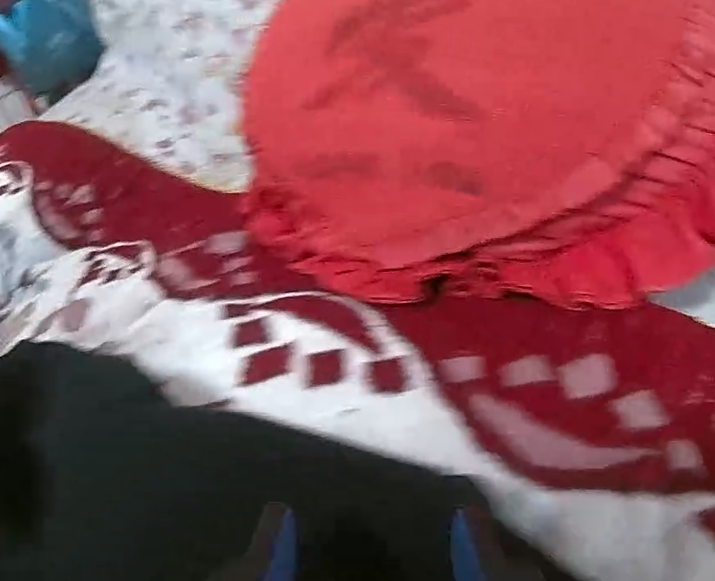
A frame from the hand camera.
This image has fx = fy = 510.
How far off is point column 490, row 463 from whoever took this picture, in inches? Somewhere near 7 in.
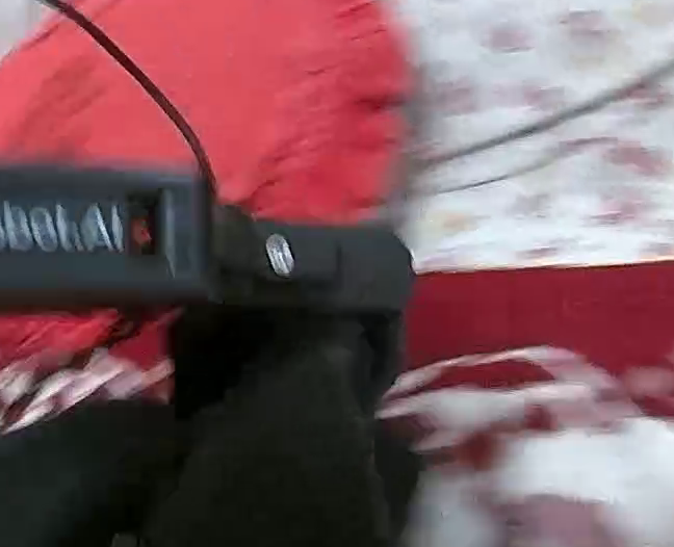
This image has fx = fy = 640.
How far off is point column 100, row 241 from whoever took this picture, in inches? Somewhere near 3 in.
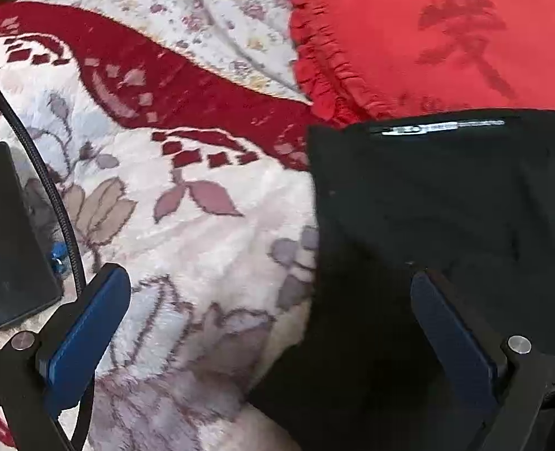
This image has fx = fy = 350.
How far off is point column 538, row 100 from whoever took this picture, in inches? Somewhere near 11 in.
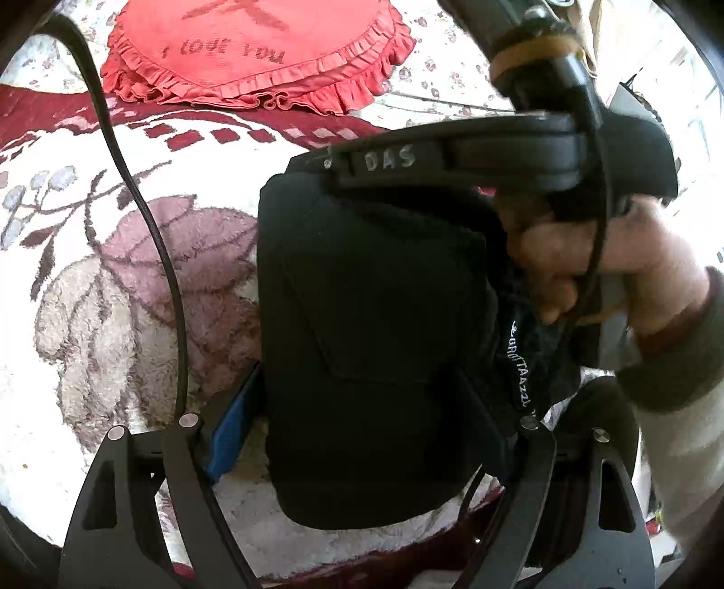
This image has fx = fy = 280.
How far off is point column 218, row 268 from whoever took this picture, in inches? Somewhere near 5 in.
